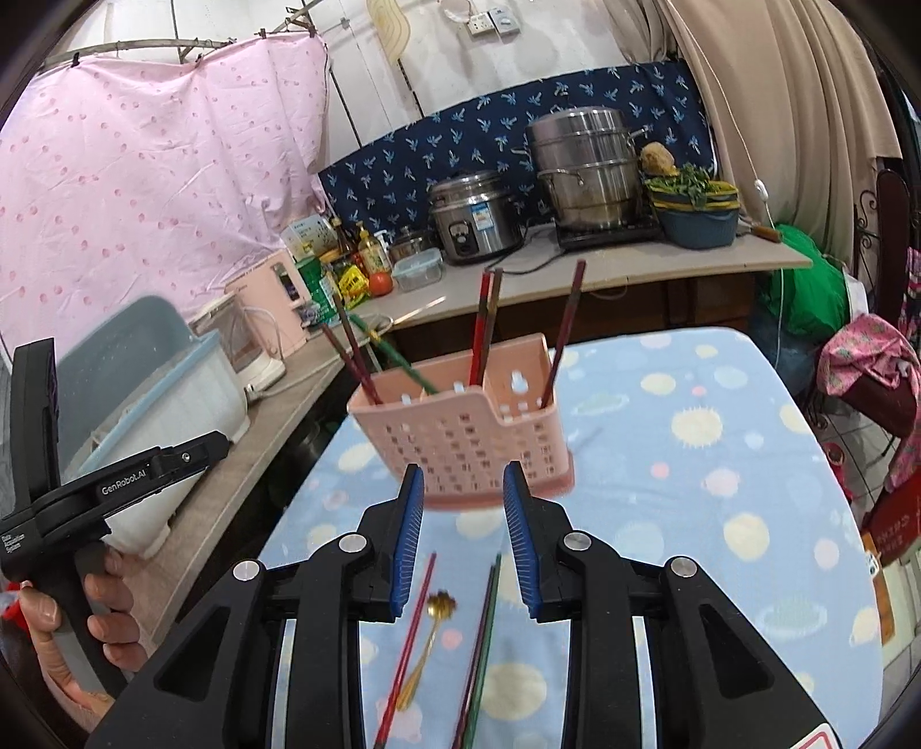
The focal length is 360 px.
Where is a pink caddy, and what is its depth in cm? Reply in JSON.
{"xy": [460, 432], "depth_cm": 30.2}
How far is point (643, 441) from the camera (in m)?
0.348
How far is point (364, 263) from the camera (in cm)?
115.1
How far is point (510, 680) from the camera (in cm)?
20.1
